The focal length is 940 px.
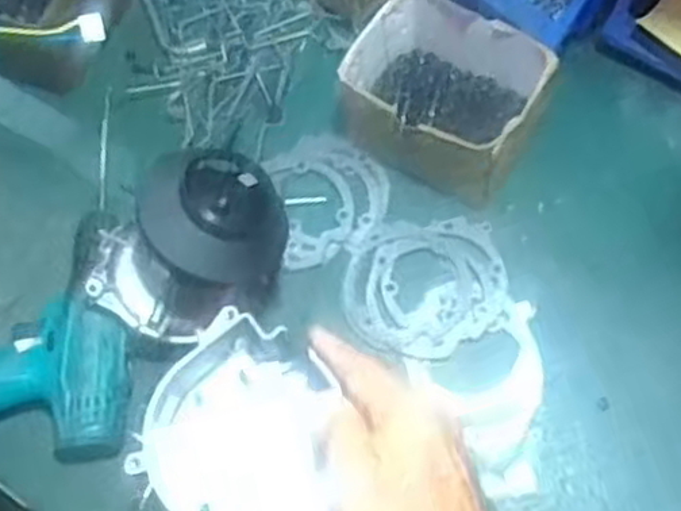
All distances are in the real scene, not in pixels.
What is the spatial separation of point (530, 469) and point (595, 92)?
33.4 centimetres

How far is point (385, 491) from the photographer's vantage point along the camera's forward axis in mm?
444

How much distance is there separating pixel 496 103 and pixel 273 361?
1.140 ft

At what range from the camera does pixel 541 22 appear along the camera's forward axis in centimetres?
81.6

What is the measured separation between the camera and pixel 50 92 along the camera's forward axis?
82.0 centimetres

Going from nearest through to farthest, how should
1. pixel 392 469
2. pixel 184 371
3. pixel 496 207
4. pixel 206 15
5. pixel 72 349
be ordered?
pixel 392 469 < pixel 184 371 < pixel 72 349 < pixel 496 207 < pixel 206 15

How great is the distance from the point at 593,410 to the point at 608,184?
189mm

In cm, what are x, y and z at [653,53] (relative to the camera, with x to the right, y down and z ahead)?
(26.2, -16.9, 78.1)

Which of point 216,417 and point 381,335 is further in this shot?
point 381,335

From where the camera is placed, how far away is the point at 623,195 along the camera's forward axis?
2.545ft

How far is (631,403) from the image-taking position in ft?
2.364

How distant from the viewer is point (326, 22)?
2.792 ft

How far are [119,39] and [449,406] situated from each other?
43.7 cm

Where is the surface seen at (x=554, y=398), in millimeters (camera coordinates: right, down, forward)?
(163, 108, 721)

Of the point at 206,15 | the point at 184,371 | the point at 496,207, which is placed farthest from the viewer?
the point at 206,15

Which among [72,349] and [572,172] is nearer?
[72,349]

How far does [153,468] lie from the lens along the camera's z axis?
0.508 m

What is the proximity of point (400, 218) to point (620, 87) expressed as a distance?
23.5cm

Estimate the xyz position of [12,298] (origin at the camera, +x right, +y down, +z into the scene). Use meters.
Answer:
(-0.266, 0.034, 0.772)

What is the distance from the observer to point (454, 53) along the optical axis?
802 mm

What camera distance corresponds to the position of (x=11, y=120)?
31.99 inches

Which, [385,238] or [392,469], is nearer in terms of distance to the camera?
[392,469]

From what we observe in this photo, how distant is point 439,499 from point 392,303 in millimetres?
314
